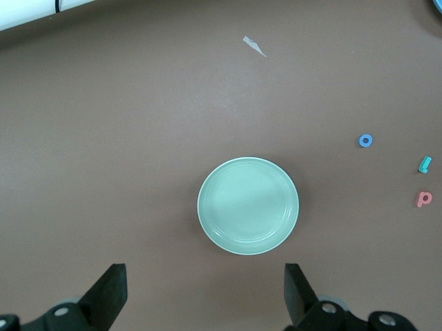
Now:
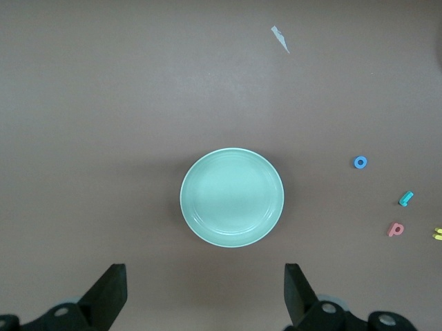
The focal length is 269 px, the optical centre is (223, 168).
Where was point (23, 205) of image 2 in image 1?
[63, 256]
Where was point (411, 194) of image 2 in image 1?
[429, 158]
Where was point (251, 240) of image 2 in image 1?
[276, 242]
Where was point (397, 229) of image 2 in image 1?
[425, 198]
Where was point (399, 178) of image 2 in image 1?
[411, 147]
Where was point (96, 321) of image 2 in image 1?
on the gripper
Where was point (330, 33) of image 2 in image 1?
[300, 27]
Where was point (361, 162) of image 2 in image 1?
[366, 140]
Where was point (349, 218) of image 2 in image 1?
[371, 199]
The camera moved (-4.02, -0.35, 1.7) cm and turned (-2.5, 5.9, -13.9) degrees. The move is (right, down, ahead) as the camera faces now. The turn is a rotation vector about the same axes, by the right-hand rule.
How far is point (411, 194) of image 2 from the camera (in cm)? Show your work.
Match in image 1: (429, 158)
Lens distortion: small
Corrected for the turn = (429, 158) rotated by (2.5, -5.9, 13.9) degrees = (386, 191)
Disparity in x = 386 - 411 = -25 px
Pixels from centre = 386 - 223 = 163 px
Depth = (focal length * move right - pixels from centre * move ahead) / disparity = (269 * (-4.02) - 163 * 1.7) / (-25) = (-1081.38 - 277.1) / (-25) = -1358.48 / (-25) = 54.3 cm
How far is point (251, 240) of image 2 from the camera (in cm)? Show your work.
Match in image 1: (276, 242)
Lens distortion: small
Corrected for the turn = (276, 242) rotated by (2.5, -5.9, 13.9) degrees = (230, 236)
Disparity in x = 230 - 251 = -21 px
Pixels from centre = 230 - 223 = 7 px
Depth = (focal length * move right - pixels from centre * move ahead) / disparity = (269 * (-4.02) - 7 * 1.7) / (-21) = (-1081.38 - 11.9) / (-21) = -1093.28 / (-21) = 52.1 cm
